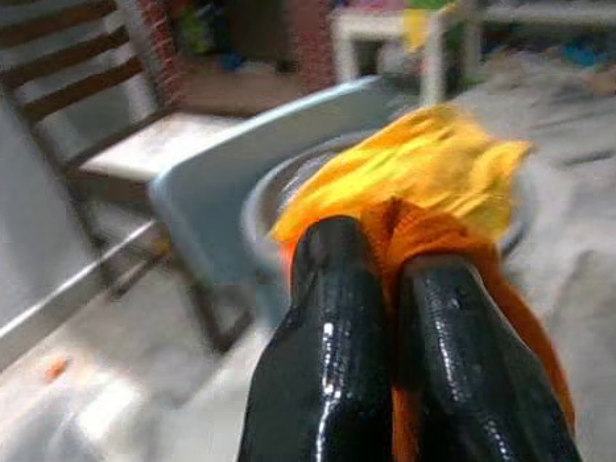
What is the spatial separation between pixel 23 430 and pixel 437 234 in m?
1.239

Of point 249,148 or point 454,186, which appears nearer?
point 454,186

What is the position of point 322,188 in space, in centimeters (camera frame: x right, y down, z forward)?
(1.7, -4.9, 60.7)

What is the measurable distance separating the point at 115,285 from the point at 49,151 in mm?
389

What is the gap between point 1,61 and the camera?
1.118 meters

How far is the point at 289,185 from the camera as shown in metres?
0.679

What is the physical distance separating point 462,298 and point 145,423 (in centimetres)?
112.4

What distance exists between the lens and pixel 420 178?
0.565 m

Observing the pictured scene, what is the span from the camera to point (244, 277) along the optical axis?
70.1 cm

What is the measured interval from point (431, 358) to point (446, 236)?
2.6 centimetres

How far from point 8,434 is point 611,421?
3.765 ft

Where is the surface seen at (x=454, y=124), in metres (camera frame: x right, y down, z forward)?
(0.173, -0.126, 0.620)

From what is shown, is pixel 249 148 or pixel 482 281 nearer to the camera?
pixel 482 281

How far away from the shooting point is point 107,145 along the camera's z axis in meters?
1.207

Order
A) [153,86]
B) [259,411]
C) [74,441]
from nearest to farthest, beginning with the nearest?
[259,411] → [74,441] → [153,86]

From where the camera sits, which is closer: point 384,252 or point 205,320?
point 384,252

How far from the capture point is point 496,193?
57.3 cm

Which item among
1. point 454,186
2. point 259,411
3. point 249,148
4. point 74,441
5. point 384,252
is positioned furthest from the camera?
point 74,441

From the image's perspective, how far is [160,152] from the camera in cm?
113.2

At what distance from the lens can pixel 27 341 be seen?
1.266 meters

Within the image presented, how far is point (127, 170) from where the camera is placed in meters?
1.078

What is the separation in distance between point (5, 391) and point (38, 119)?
0.585 m

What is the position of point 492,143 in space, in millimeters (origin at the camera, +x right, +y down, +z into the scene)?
(219, -104, 619)
